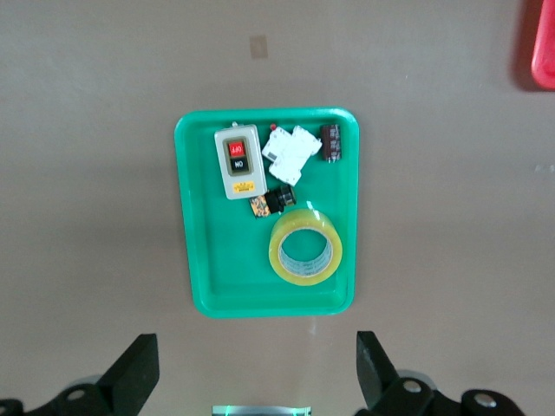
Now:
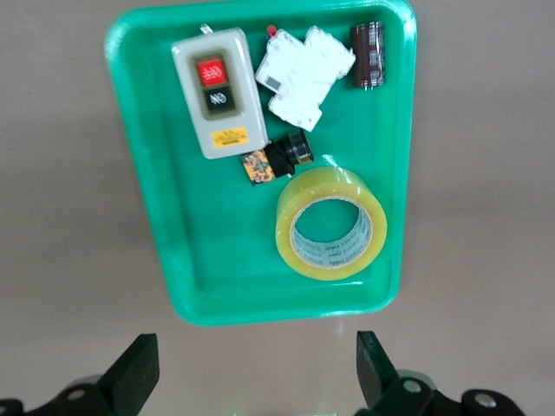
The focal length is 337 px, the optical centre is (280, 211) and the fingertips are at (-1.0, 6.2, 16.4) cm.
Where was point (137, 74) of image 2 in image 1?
[190, 146]
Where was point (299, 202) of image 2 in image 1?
[285, 230]
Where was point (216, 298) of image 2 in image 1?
[224, 298]
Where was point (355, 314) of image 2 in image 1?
[323, 315]
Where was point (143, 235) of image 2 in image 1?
[178, 248]
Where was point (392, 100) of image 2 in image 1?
[346, 169]
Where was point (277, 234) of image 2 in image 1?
[269, 251]
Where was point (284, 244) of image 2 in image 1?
[274, 258]
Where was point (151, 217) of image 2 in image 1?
[186, 236]
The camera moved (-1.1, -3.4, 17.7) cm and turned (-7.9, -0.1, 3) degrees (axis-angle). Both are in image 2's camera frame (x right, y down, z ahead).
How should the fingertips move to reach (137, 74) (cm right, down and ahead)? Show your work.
In image 1: (190, 146)
Lens distortion: small
Corrected for the turn = (190, 146) rotated by (7.9, 0.1, -3) degrees = (183, 101)
Parallax in x = 183 - 137 = 46 px
Pixels from centre = 183 - 280 = -97 px
Depth = (focal length · move right - pixels from centre · move ahead) / parallax = (337 · (-1.1) - (-97) · 17.7) / 46 = (-370.7 - (-1716.9)) / 46 = 1346.2 / 46 = 29.3 cm
Right of the camera ≈ -12.5 cm
Down from the camera ≈ -12.1 cm
Offset = (right, down, depth) - fingertips = (-12.5, -12.1, 29.3) - (-1.0, 6.2, 16.4) = (-11.5, -18.3, 12.9) cm
Between the fingers? no
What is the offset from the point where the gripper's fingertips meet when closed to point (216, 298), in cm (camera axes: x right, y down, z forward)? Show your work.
In image 1: (224, 298)
Lens distortion: small
Corrected for the turn = (224, 298) rotated by (7.9, 0.1, -3) degrees = (229, 253)
Parallax in y = 253 - 298 = -45 px
Pixels from centre = 253 - 211 = 42 px
Depth = (focal length · move down - pixels from centre · move ahead) / parallax = (337 · (-3.4) - 42 · 17.7) / (-45) = (-1145.8 - 743.4) / (-45) = -1889.2 / (-45) = 42.0 cm
Right of the camera = (x - centre x) · depth / focal length = (216 - 280) · 42.0 / 337 = -8.0 cm
Down from the camera = (y - centre y) · depth / focal length = (298 - 211) · 42.0 / 337 = 10.8 cm
Offset = (right, down, depth) - fingertips = (-8.0, 10.8, 42.0) - (-1.0, 6.2, 16.4) = (-7.0, 4.6, 25.6) cm
Between the fingers? no
